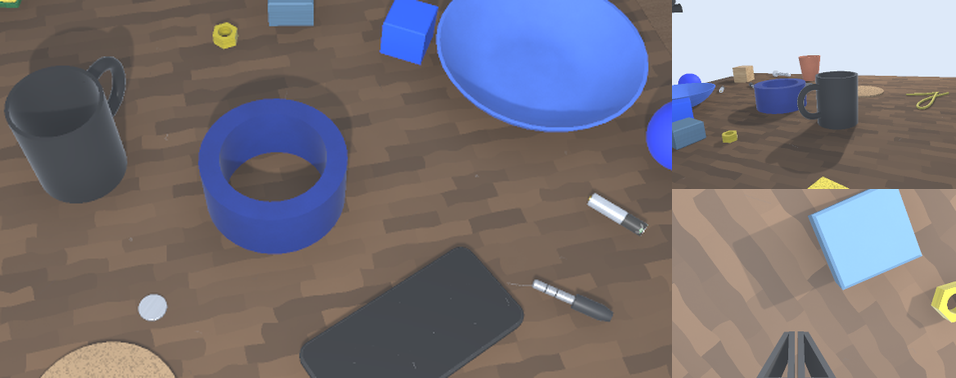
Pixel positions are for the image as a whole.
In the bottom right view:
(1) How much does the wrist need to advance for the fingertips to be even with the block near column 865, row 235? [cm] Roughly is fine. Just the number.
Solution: 6
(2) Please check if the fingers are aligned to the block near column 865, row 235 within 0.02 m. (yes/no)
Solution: no
